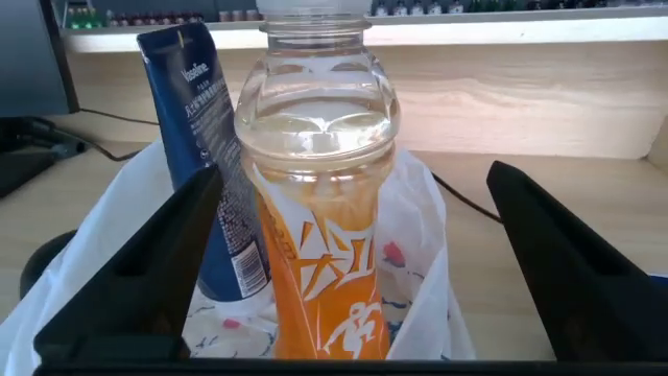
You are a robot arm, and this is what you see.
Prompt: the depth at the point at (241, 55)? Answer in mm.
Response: approx. 463 millimetres

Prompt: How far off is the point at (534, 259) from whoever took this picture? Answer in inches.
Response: approx. 3.8 inches

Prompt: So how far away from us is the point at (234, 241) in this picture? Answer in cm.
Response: approx. 21.0 centimetres

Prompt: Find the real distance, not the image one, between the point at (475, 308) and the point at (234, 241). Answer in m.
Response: approx. 0.181 metres

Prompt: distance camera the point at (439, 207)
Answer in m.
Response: approx. 0.275 metres

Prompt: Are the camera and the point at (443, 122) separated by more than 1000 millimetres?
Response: nope

